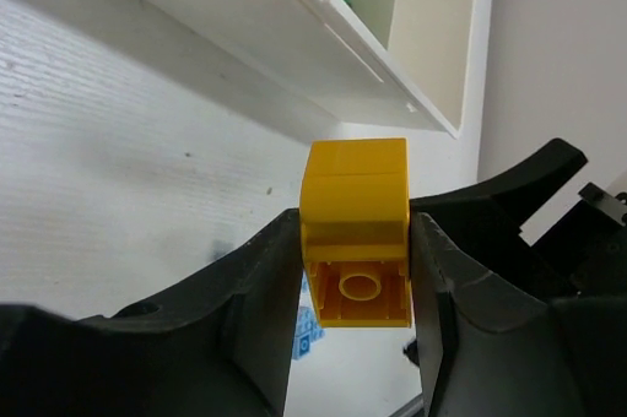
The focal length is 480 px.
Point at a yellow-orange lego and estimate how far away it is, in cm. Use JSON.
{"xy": [353, 210], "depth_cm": 13.5}
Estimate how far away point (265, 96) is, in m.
0.29
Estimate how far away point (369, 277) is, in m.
0.15
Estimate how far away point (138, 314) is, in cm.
7.1
